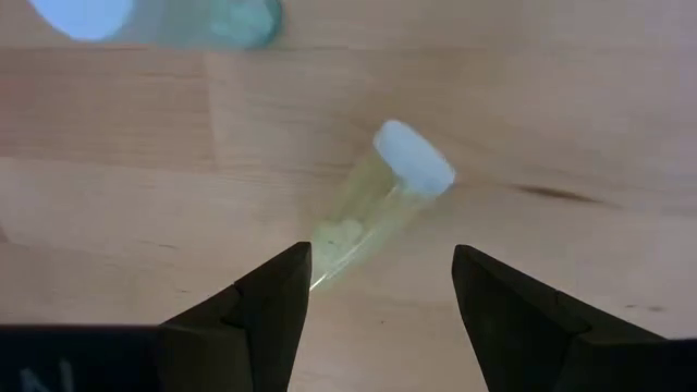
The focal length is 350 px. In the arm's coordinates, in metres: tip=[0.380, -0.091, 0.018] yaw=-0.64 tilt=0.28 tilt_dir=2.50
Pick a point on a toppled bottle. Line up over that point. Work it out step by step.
Toppled bottle: at (375, 201)
Spot straight below the gripper: (395, 233)
Gap right in the image ≈ -0.008 m
Gap up in the image ≈ 0.012 m
Image right, in the arm's axes = (cos(yaw), sin(yaw)) = (cos(-0.64), sin(-0.64)) = (0.802, -0.597)
Image up, in the arm's axes = (-sin(yaw), cos(yaw)) = (0.597, 0.802)
Move = gap right × image right + gap up × image up = -0.008 × (0.802, -0.597) + 0.012 × (0.597, 0.802) = (0.001, 0.014) m
Goal = tip + move = (0.380, -0.091) + (0.001, 0.014) = (0.381, -0.077) m
Length of the move = √(0.001² + 0.014²) = 0.014 m
Lined up before the move (within 0.02 m)? 0.014 < 0.02, so yes
